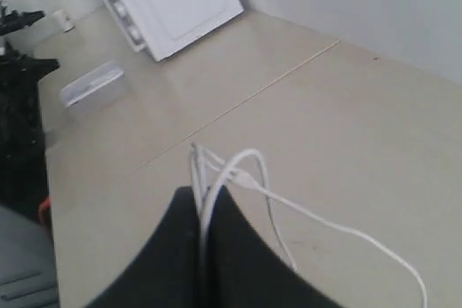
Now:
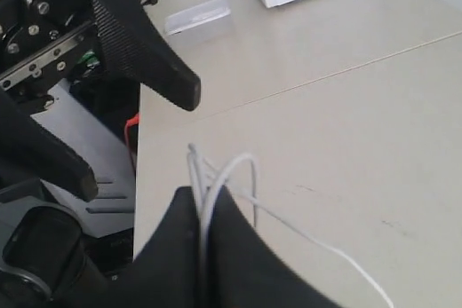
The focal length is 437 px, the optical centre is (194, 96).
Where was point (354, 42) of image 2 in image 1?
[238, 77]
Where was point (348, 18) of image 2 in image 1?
[230, 56]
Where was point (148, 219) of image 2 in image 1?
[76, 306]
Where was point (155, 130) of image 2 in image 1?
[68, 209]
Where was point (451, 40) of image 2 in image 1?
[317, 58]
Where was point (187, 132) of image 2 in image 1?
[102, 202]
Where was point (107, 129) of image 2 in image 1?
[22, 218]
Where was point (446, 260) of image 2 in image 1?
[352, 261]
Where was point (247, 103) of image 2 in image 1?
[155, 157]
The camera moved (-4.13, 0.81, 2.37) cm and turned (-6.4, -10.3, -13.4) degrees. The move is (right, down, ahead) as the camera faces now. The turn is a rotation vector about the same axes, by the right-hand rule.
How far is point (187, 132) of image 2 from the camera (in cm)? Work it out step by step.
In image 1: (102, 202)
Lens distortion: small
Without the rotation = (102, 202) rotated by (6.4, 10.3, 13.4) degrees = (167, 136)
Disparity in x = 167 - 187 = -20 px
Pixels from centre = 167 - 194 = -27 px
Depth = (focal length · move right - pixels from centre · move ahead) / disparity = (437 · (-4.13) - (-27) · 2.37) / (-20) = (-1804.81 - (-63.99)) / (-20) = -1740.82 / (-20) = 87.0 cm
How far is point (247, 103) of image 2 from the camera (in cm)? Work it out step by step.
In image 1: (155, 157)
Lens distortion: small
Without the rotation = (155, 157) rotated by (6.4, 10.3, 13.4) degrees = (226, 107)
Disparity in x = 226 - 247 = -21 px
Pixels from centre = 226 - 194 = 32 px
Depth = (focal length · move right - pixels from centre · move ahead) / disparity = (437 · (-4.13) - 32 · 2.37) / (-21) = (-1804.81 - 75.84) / (-21) = -1880.65 / (-21) = 89.6 cm
